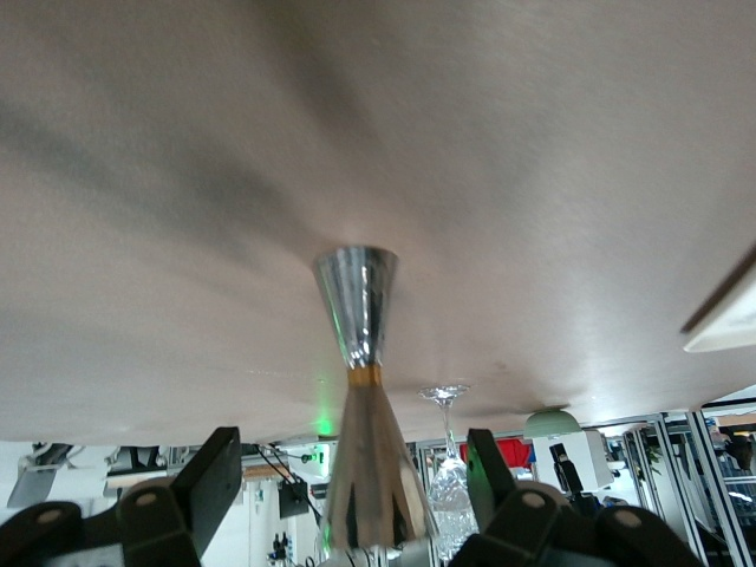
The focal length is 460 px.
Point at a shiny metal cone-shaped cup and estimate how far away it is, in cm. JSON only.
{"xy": [376, 507], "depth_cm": 15.9}
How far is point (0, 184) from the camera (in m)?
0.132
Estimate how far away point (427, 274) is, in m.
0.227
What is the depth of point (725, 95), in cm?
12.6
